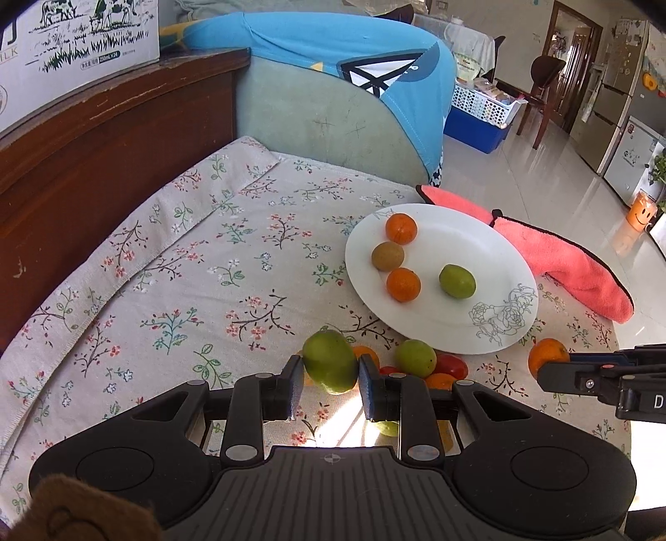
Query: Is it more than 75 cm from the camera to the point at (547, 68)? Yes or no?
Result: Yes
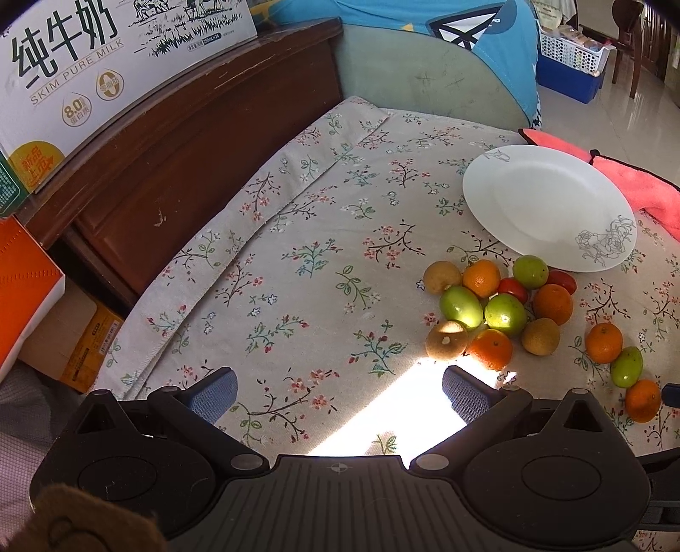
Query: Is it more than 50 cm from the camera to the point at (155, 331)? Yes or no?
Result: No
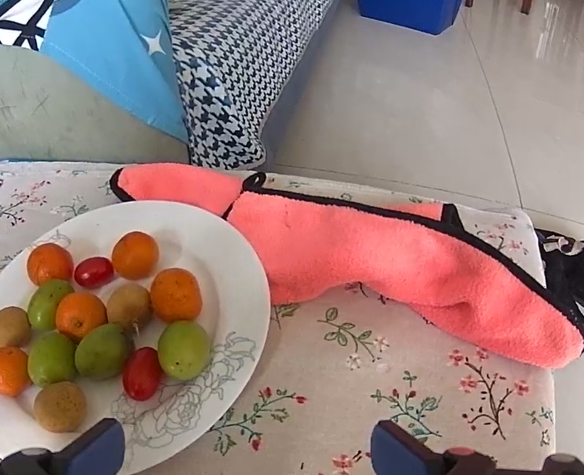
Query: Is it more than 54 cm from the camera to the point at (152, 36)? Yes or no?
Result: No
